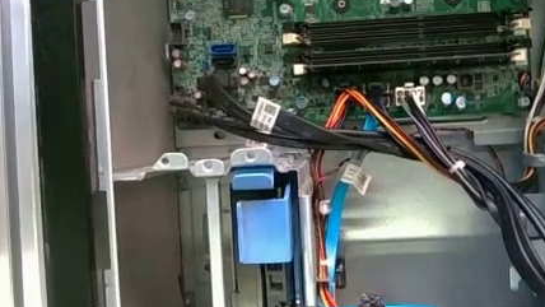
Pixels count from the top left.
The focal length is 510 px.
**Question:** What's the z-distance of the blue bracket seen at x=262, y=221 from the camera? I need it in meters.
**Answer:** 0.208 m.

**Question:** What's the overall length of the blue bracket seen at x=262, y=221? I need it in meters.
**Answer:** 0.040 m.

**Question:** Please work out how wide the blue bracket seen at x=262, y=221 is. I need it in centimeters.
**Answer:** 2.4 cm.

